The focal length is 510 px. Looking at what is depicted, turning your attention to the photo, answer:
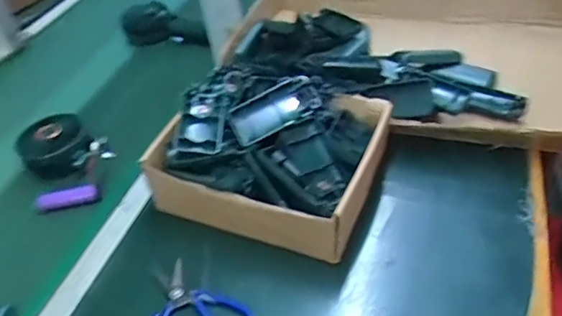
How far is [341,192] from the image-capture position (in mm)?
512

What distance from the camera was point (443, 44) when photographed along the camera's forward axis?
873 mm

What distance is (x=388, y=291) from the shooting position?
45.5cm

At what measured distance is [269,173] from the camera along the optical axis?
489mm

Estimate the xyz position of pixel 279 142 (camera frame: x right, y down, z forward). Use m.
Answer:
(-0.002, -0.016, 0.518)

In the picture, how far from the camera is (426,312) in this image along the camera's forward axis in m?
0.439

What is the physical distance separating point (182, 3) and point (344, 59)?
336 mm

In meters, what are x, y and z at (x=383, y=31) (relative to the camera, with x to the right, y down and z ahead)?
(0.178, -0.219, 0.892)

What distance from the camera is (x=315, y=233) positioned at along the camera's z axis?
460 mm

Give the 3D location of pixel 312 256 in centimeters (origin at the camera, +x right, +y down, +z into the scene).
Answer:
(3.0, 9.3, 48.7)

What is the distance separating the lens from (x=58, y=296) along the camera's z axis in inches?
19.40

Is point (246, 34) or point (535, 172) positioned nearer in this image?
point (535, 172)

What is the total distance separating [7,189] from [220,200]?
0.288m

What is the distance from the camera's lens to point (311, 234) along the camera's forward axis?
0.463 meters

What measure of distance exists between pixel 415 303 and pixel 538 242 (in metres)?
0.140

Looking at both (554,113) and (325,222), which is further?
(554,113)

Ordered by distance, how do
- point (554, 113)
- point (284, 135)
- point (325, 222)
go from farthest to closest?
point (554, 113) → point (284, 135) → point (325, 222)

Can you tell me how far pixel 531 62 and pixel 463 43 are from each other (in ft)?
0.380

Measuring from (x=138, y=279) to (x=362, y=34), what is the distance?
0.468 metres

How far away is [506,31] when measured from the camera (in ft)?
2.616

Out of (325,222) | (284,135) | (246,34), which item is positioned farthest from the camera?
(246,34)

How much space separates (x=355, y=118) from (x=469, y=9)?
0.342 meters
